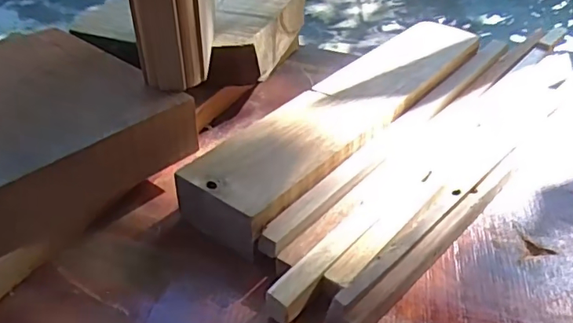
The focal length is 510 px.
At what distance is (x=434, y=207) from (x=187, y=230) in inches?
5.49

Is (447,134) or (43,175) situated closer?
(43,175)

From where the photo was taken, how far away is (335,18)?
112.63 inches

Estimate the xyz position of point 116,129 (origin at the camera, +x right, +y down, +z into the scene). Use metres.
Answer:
(-0.087, -0.016, 0.268)

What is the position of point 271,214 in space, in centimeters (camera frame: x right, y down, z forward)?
(-0.7, 2.7, 26.4)

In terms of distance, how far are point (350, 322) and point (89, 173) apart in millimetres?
152

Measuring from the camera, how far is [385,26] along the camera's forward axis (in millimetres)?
2774

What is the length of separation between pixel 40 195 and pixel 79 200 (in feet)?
0.069

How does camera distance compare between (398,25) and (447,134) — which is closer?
(447,134)

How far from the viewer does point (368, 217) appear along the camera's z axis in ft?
0.934

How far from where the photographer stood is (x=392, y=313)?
0.248 m

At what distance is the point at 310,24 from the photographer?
2.788 meters

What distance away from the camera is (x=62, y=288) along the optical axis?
26.1cm

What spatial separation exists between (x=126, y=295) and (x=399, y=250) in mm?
137

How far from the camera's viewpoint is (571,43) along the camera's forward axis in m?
2.549

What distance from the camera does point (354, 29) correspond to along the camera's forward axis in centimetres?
272.0

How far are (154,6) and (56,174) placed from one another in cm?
10.0

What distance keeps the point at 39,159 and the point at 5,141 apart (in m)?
0.029

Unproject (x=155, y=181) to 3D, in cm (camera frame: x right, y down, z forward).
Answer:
(-8.2, 1.3, 32.7)

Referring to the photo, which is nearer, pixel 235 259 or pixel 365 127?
pixel 235 259

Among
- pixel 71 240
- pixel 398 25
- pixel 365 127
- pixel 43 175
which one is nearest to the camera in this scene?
pixel 43 175

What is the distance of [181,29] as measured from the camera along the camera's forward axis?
0.942ft

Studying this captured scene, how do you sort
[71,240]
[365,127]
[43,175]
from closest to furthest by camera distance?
1. [43,175]
2. [71,240]
3. [365,127]
